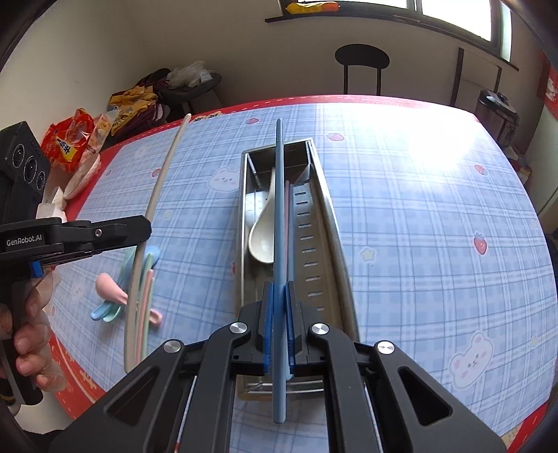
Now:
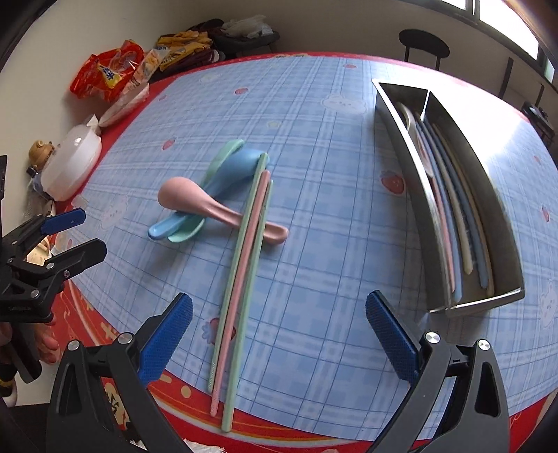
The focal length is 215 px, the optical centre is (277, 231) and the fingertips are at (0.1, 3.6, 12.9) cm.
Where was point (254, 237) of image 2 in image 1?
[144, 321]
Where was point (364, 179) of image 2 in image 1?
[219, 268]
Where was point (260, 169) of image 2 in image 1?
[146, 269]
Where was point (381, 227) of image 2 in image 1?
[223, 313]
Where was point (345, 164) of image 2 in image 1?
[207, 254]
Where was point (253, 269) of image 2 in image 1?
[145, 342]
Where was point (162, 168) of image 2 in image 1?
[102, 255]
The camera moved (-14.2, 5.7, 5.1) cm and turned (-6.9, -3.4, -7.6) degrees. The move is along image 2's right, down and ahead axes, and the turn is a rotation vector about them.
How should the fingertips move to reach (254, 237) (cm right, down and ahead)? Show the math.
Match in image 1: (144, 321)
Lens distortion: too large to triangulate
Depth ≈ 17.8 cm
Right of the camera = (x - centre x) * depth / focal length = (254 - 277) * 17.8 / 215 = -1.9 cm
Down from the camera = (y - centre y) * depth / focal length = (237 - 231) * 17.8 / 215 = 0.5 cm
From the fingertips = (right, down, depth) - fingertips = (-1.9, 0.5, 17.8) - (0.1, 3.6, 12.9) = (-2.0, -3.1, 4.9) cm
Between the fingers? no
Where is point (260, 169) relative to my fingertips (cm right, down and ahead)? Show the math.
Match in image 1: (146, 269)
Lens distortion: too large to triangulate
Depth ≈ 20.0 cm
Right of the camera ≈ -1.6 cm
Down from the camera ≈ -6.0 cm
From the fingertips = (right, down, depth) - fingertips = (-1.6, -6.0, 20.0) - (0.1, 3.6, 12.9) = (-1.7, -9.6, 7.1) cm
Between the fingers? no
